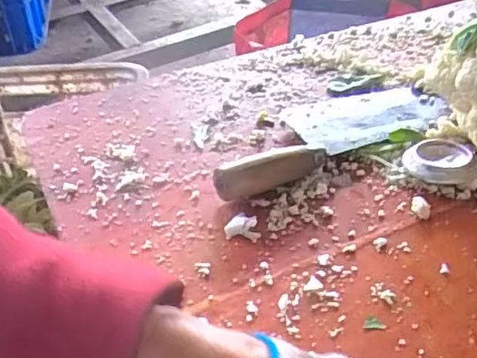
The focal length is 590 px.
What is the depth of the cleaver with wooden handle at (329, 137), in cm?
54.0
